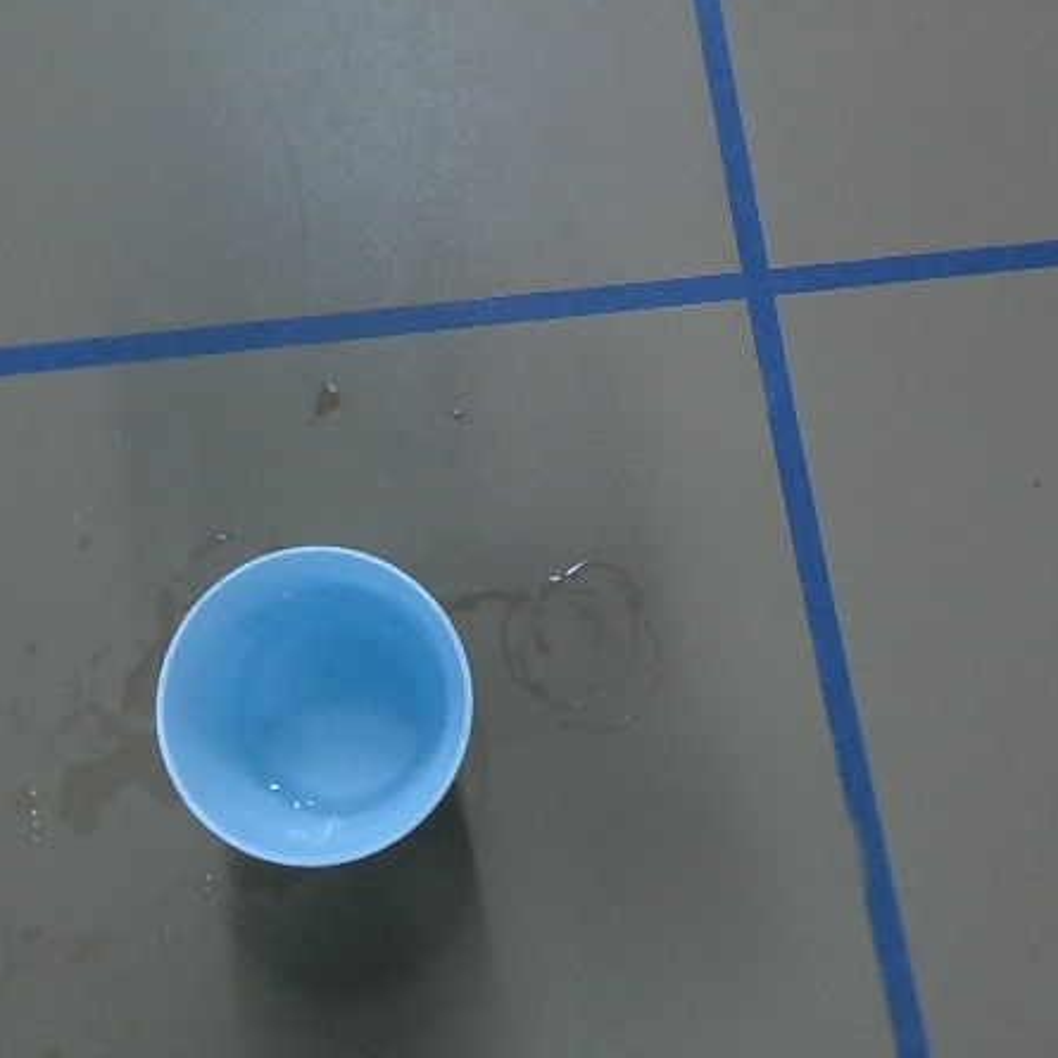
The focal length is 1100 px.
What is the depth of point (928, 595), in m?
0.37
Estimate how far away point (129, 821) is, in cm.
34.0
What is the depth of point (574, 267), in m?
0.39
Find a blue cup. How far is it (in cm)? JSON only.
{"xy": [315, 676], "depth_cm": 34.3}
